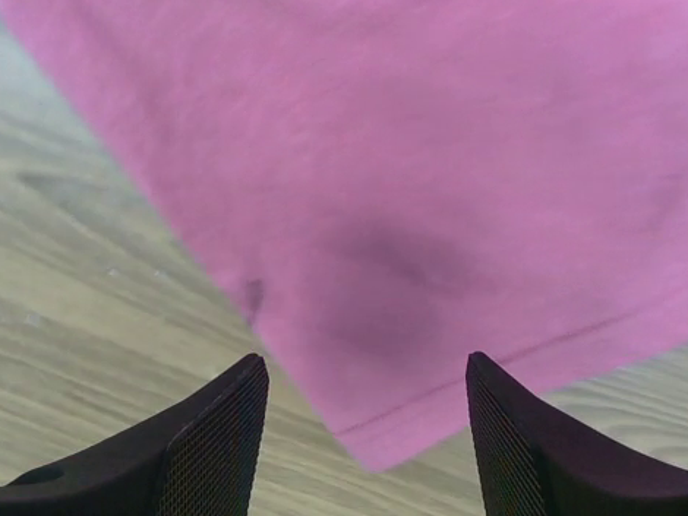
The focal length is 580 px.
[INFO] farther from camera (the point at (586,443) vs the point at (366,424)): the point at (366,424)
[INFO] the point at (142,161) camera depth: 0.162 metres
[INFO] shallower of the point at (368,133) and the point at (119,338): the point at (368,133)
[INFO] distance camera to the point at (581,345): 0.174 metres
[INFO] the point at (299,217) distance to camera: 0.166 metres
[INFO] real distance the point at (581,345) to the point at (119,338): 0.147 metres
